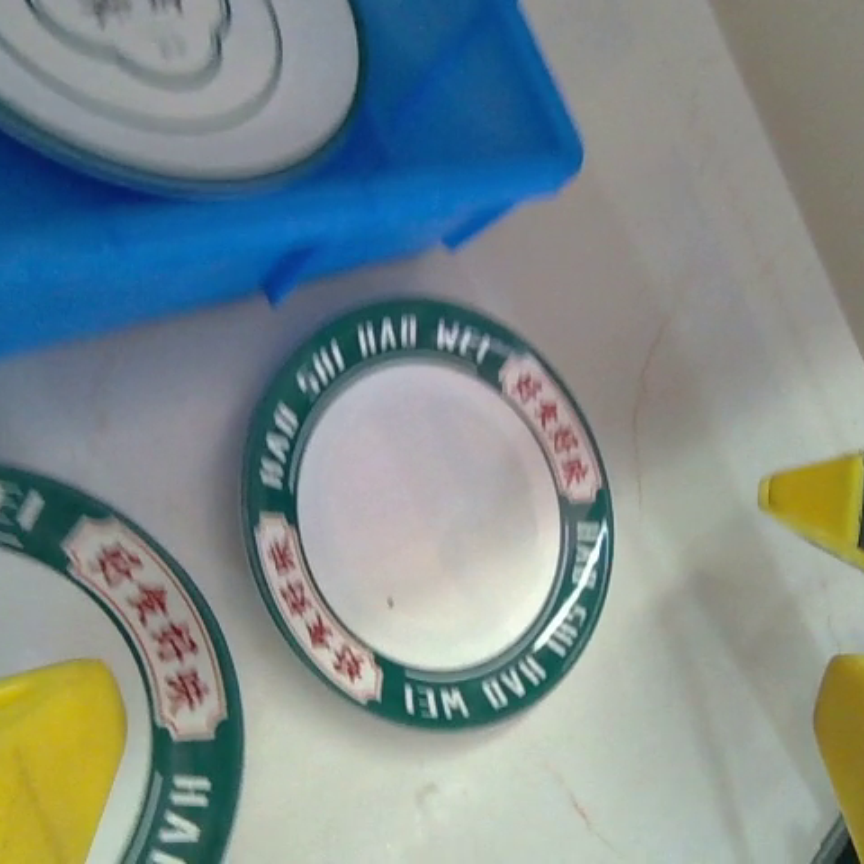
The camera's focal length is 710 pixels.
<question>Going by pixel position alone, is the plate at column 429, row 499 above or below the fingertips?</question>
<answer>In the picture, the plate at column 429, row 499 is above the fingertips.</answer>
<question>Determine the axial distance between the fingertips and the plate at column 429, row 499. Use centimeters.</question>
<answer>About 19.4 cm.</answer>
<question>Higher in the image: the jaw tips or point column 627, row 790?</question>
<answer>The jaw tips are higher in the image.</answer>
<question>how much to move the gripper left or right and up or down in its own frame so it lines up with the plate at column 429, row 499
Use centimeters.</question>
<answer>Shift 1.5 cm left and 8.8 cm down.</answer>
